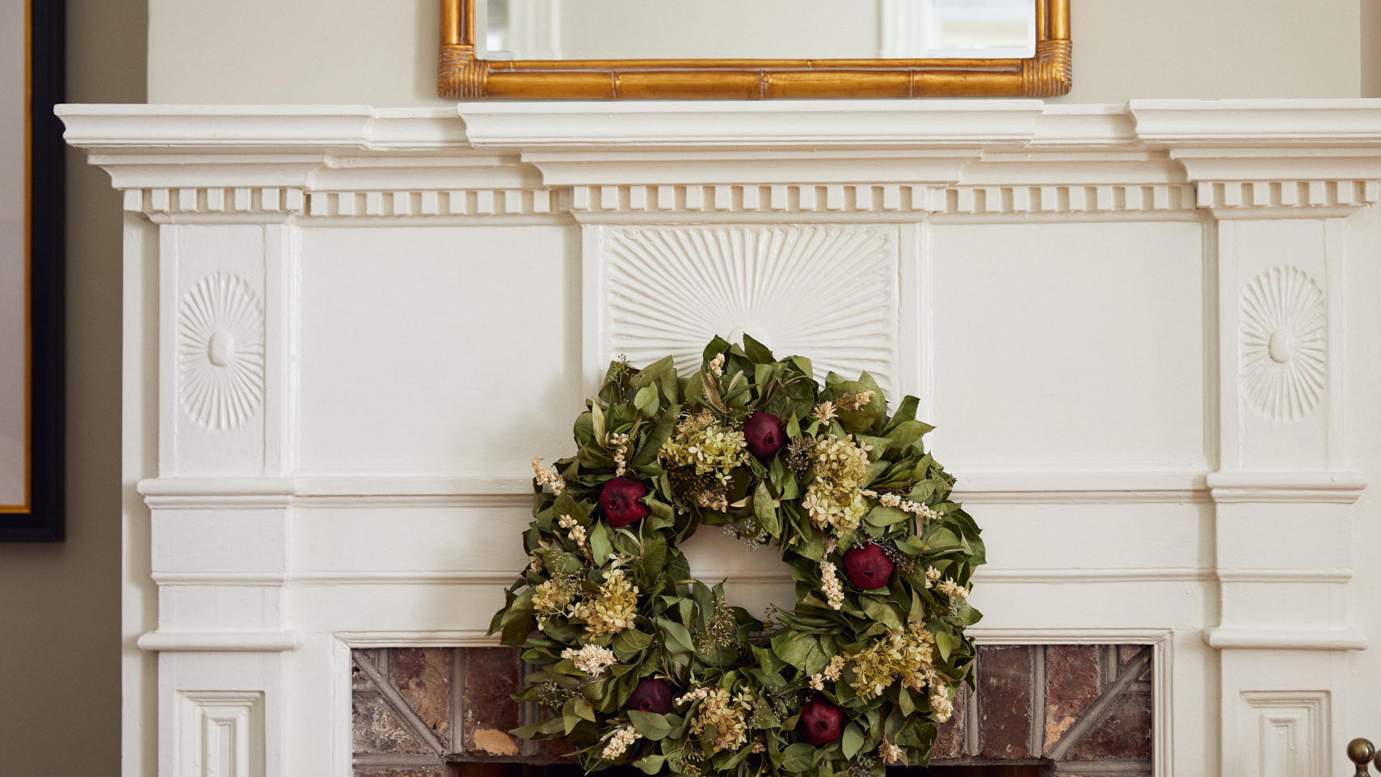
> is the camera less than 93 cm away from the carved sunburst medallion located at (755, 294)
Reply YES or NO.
NO
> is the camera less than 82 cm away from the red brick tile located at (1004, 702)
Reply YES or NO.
NO
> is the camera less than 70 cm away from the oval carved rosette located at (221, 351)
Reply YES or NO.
NO
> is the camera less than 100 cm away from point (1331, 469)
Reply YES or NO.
NO
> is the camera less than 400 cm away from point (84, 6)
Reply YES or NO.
YES
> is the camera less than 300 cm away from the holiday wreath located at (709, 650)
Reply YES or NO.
YES
